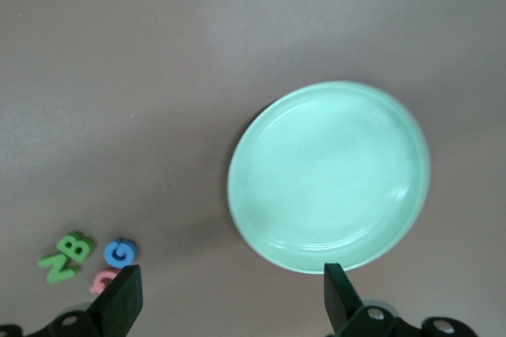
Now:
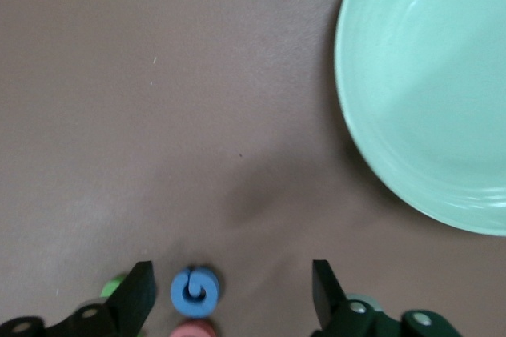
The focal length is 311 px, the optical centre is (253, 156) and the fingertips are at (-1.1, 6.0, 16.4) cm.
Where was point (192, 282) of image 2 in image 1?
[119, 248]
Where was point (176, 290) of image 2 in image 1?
[108, 250]
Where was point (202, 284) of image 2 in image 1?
[126, 251]
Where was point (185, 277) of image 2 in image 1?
[116, 244]
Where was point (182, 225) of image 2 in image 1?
[122, 215]
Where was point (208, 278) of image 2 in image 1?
[130, 249]
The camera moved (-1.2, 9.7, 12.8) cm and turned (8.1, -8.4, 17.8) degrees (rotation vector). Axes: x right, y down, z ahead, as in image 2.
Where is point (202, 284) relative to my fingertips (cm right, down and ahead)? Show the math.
In image 1: (126, 251)
Lens distortion: small
With the camera's turn undone = (126, 251) rotated by (-8.1, 8.4, -17.8) degrees = (212, 325)
Parallax in y = 325 - 284 = 41 px
Pixels from centre = 325 - 156 = 169 px
Depth = (focal length * move down - pixels from centre * move ahead) / parallax = (311 * 9.7 - 169 * 12.8) / 41 = (3016.7 - 2163.2) / 41 = 853.5 / 41 = 20.8 cm
Right of the camera = (x - centre x) * depth / focal length = (202 - 253) * 20.8 / 311 = -3.4 cm
Down from the camera = (y - centre y) * depth / focal length = (284 - 156) * 20.8 / 311 = 8.6 cm
Offset = (right, down, depth) - fingertips = (-3.4, 8.6, 20.8) - (-1.1, 6.0, 16.4) = (-2.3, 2.6, 4.4) cm
Between the fingers? no
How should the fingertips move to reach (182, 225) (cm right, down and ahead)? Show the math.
In image 1: (122, 215)
Lens distortion: small
With the camera's turn undone = (122, 215) rotated by (-8.1, 8.4, -17.8) degrees = (198, 289)
Parallax in y = 289 - 225 = 64 px
Pixels from centre = 289 - 156 = 133 px
Depth = (focal length * move down - pixels from centre * move ahead) / parallax = (311 * 9.7 - 133 * 12.8) / 64 = (3016.7 - 1702.4) / 64 = 1314.3 / 64 = 20.5 cm
Right of the camera = (x - centre x) * depth / focal length = (182 - 253) * 20.5 / 311 = -4.7 cm
Down from the camera = (y - centre y) * depth / focal length = (225 - 156) * 20.5 / 311 = 4.5 cm
Offset = (right, down, depth) - fingertips = (-4.7, 4.5, 20.5) - (-1.1, 6.0, 16.4) = (-3.6, -1.5, 4.1) cm
Between the fingers? no
